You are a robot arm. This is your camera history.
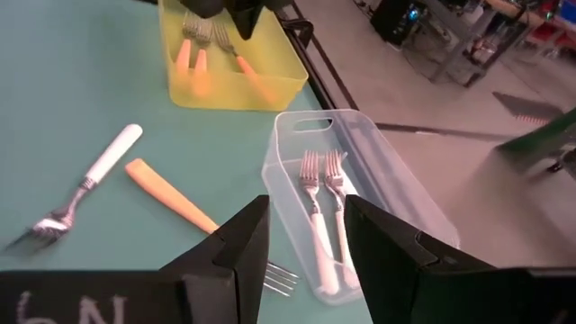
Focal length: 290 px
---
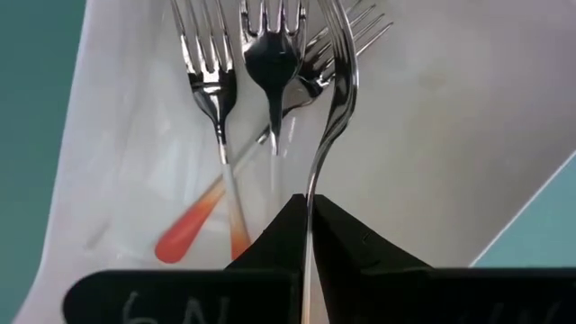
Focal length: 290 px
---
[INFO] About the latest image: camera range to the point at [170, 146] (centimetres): 15
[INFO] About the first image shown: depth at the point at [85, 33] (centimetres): 40
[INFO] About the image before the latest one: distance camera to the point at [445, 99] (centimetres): 285
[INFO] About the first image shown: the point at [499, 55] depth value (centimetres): 308
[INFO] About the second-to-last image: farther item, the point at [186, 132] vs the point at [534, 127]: point at [534, 127]
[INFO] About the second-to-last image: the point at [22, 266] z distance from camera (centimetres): 22
